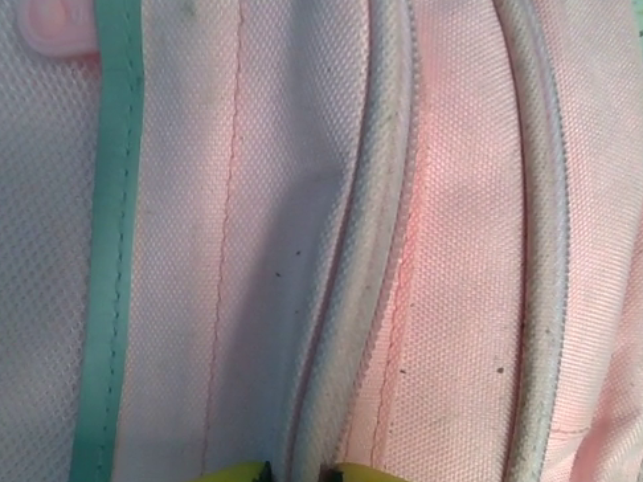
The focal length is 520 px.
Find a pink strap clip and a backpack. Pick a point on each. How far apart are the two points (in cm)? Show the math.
Pink strap clip: pixel (56, 16), depth: about 10.8 cm
Backpack: pixel (302, 227), depth: about 10.4 cm
Offset across the image: about 6.9 cm
Depth offset = 10.8 - 10.4 = 0.4 cm
Total distance = sqrt(offset across the image^2 + depth offset^2) = sqrt(6.9^2 + 0.4^2) = 6.9 cm
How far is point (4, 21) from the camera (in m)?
0.109
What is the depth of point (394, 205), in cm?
10.2
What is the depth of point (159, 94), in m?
0.110
